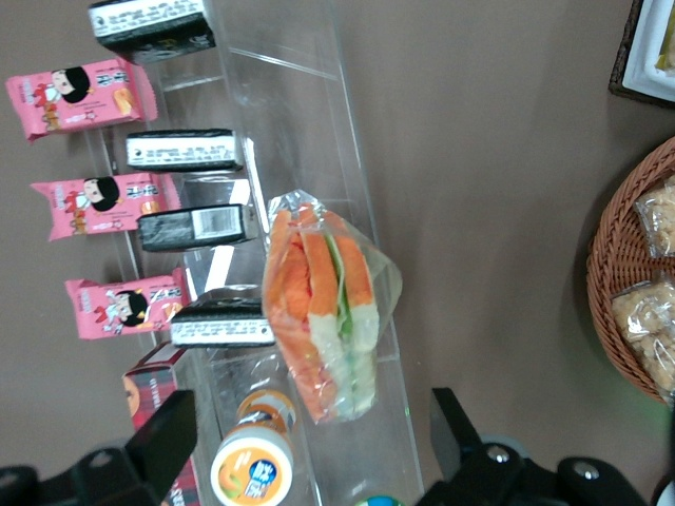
How far am I from the sandwich at (322,322), measured at the fingertips?
A. 1.9 centimeters
B. 3.3 centimeters

B

